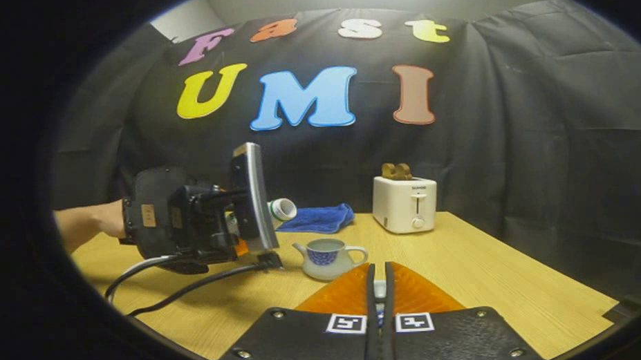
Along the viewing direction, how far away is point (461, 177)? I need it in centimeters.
It's about 60 cm away.
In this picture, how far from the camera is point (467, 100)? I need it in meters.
I'd say 0.55 m.
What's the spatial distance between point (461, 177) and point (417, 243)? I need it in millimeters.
About 352 mm, straight-line.
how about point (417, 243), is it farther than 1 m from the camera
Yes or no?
no
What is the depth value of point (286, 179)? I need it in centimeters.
Around 73 cm.
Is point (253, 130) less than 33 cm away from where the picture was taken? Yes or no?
no
